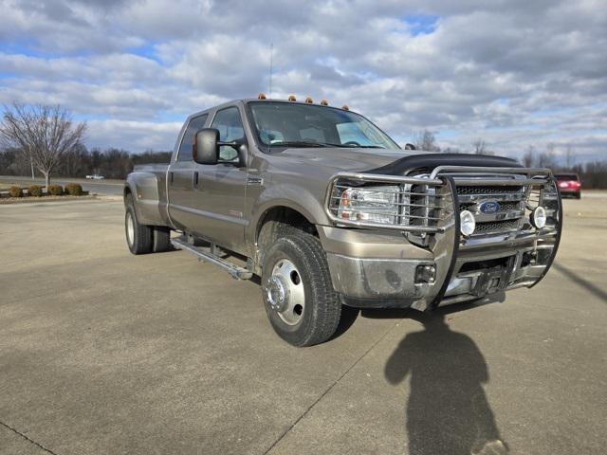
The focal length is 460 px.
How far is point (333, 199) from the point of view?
9.57 ft

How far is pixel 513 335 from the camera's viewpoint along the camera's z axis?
3.82 m

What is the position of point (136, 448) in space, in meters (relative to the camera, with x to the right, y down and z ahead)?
(-0.82, 1.09, 2.24)

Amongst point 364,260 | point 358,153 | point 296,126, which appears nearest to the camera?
point 364,260

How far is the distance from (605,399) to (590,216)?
14.8 metres

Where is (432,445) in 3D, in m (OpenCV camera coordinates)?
(0.64, 1.09, 2.29)

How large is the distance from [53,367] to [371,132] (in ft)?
11.9

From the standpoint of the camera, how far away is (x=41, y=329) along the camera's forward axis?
3.81 meters

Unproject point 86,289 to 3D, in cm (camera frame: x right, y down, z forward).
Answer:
(-241, 69, 507)

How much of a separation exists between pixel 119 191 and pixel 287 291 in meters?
33.9

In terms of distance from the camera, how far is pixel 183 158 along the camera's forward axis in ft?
18.6

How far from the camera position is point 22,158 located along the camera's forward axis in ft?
94.9

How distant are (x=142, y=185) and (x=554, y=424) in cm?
567

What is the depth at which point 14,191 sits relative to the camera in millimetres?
22266

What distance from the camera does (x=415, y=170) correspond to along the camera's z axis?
9.48 ft

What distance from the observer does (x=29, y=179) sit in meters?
61.1

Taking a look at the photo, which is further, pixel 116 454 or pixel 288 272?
pixel 288 272

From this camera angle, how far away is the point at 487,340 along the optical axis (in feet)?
12.1

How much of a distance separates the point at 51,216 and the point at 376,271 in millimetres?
13489

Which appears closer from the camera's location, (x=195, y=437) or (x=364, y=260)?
(x=195, y=437)

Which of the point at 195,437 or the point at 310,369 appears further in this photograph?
the point at 310,369

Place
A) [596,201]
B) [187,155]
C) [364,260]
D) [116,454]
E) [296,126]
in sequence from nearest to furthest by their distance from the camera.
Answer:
[116,454], [364,260], [296,126], [187,155], [596,201]

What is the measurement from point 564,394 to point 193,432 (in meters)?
2.23
